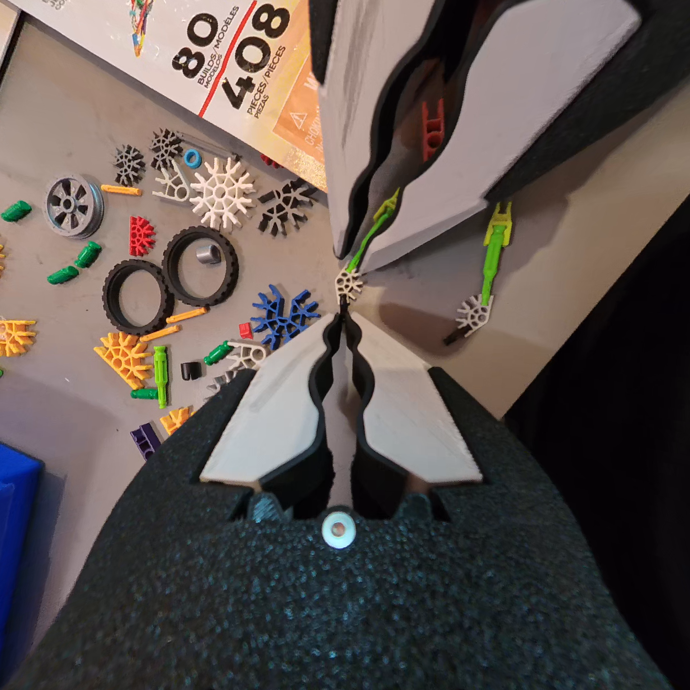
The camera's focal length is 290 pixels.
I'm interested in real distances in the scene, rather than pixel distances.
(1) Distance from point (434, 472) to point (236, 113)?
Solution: About 17.9 cm
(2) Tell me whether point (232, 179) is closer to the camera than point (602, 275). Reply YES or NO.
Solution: NO
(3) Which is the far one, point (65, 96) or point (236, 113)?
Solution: Point (65, 96)
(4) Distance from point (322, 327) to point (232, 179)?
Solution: About 10.4 cm
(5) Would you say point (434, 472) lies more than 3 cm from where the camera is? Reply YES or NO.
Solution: YES
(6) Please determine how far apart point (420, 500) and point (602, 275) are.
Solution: About 14.1 cm
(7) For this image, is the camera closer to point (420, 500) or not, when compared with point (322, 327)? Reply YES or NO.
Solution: YES
